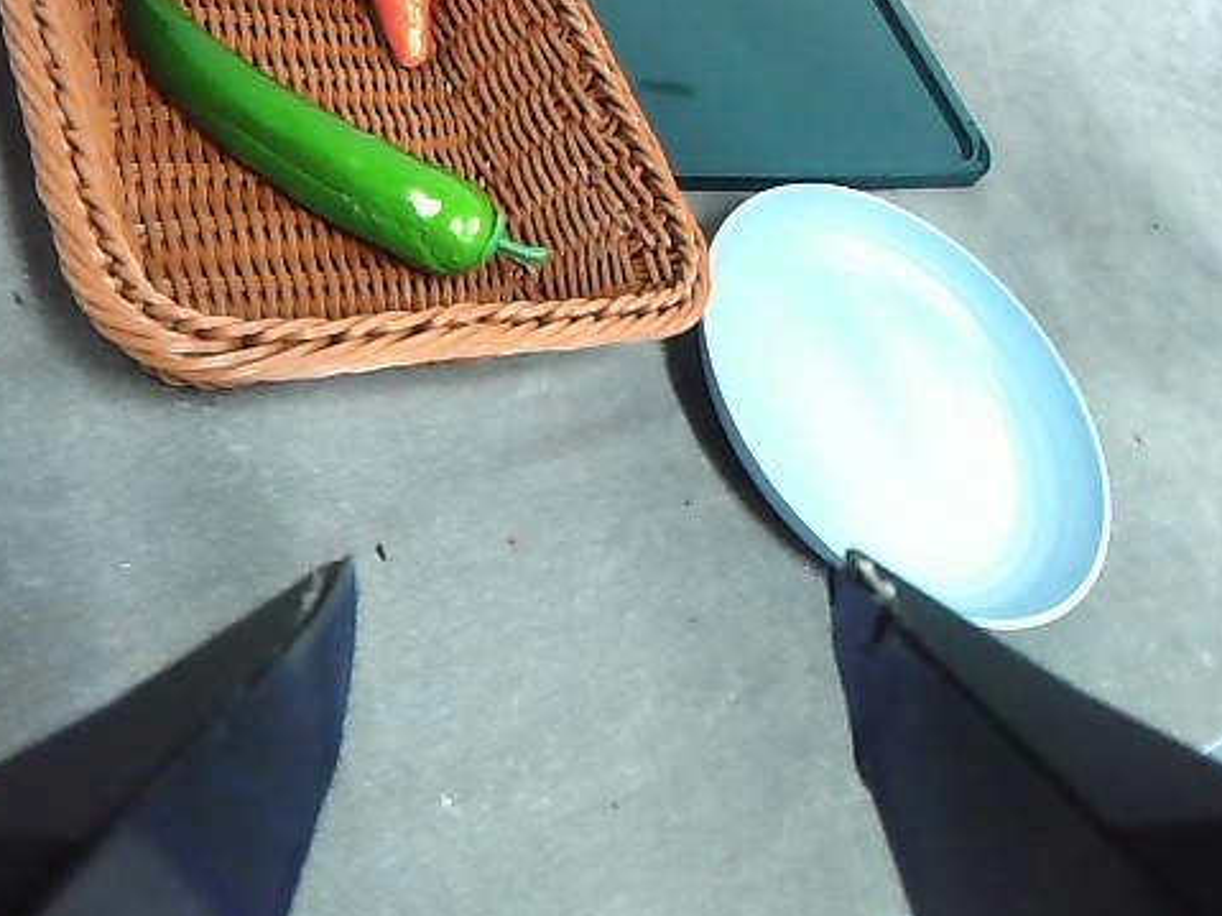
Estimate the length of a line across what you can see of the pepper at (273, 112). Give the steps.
Actual size ~ 13.8 cm
Endpoints: (120, 2), (482, 263)
Size in the image = sqrt((482 - 120)**2 + (263 - 2)**2) = 446 px
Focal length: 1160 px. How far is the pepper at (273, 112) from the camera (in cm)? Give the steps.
Distance from the camera = focal length * actual size / size in the image = 1160 * 13.8 / 446 = 35.9 cm
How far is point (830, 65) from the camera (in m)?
0.59
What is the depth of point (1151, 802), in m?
0.08
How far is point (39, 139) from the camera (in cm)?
27.8
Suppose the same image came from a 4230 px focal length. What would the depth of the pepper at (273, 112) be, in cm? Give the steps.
Distance from the camera = focal length * actual size / size in the image = 4230 * 13.8 / 446 = 130.9 cm
